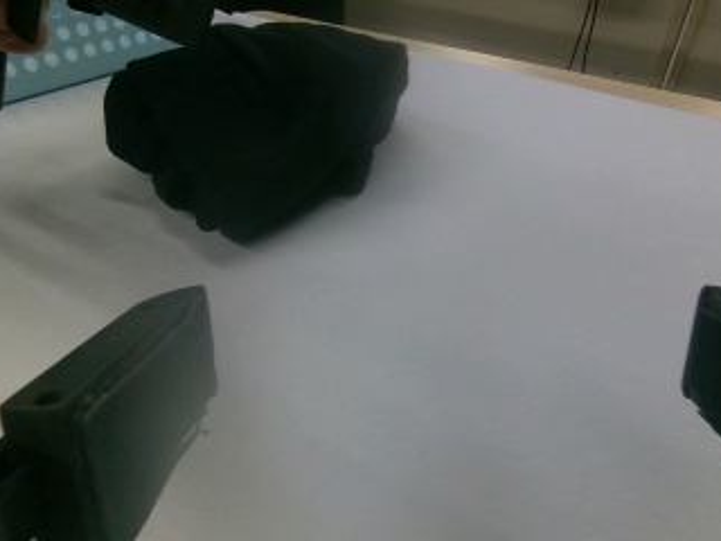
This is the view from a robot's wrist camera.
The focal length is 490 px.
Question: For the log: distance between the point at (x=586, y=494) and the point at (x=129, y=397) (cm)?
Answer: 13.0 centimetres.

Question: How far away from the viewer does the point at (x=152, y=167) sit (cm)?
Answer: 24.7 centimetres.

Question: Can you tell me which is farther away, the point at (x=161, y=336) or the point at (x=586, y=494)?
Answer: The point at (x=586, y=494).

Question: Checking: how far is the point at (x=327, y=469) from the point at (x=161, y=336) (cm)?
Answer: 9.3 centimetres.

